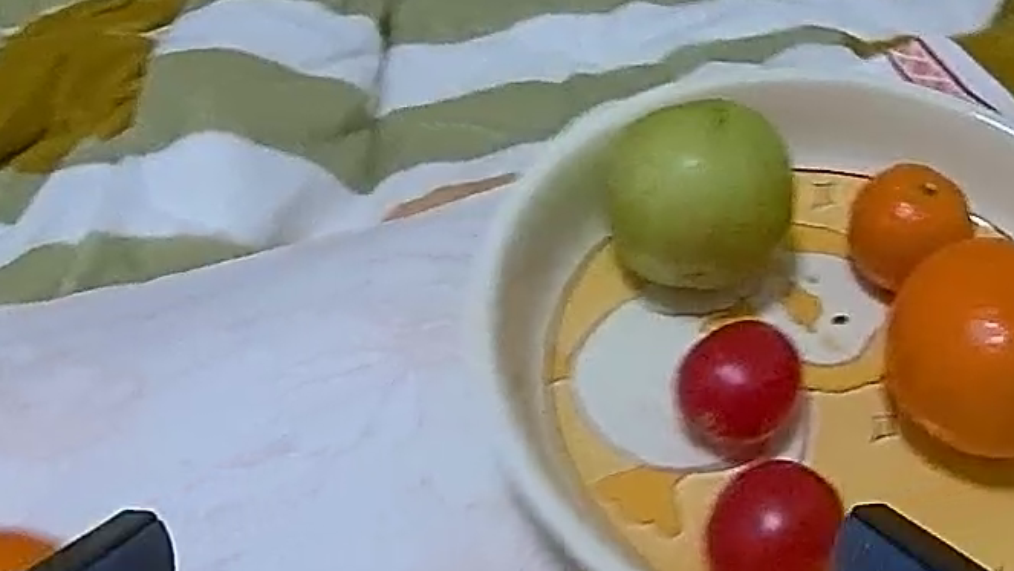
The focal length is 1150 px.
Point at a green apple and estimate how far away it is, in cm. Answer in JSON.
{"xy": [698, 195], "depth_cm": 29.1}
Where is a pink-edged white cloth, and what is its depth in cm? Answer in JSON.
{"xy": [228, 424], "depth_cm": 29.4}
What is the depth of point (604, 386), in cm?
29.6
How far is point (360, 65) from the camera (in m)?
0.68
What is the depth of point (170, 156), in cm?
57.8
